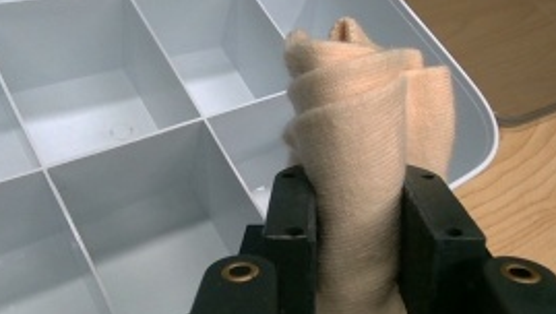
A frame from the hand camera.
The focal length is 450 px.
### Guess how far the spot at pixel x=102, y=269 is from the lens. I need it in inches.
7.8 inches

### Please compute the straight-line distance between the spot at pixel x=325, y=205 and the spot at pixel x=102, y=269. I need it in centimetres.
14.5 centimetres

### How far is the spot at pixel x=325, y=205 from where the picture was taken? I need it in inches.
3.5 inches

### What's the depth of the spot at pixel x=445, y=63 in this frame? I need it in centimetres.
22.3 centimetres

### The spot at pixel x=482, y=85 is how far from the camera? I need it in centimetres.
34.5 centimetres

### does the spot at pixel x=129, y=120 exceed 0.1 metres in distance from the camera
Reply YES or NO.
YES

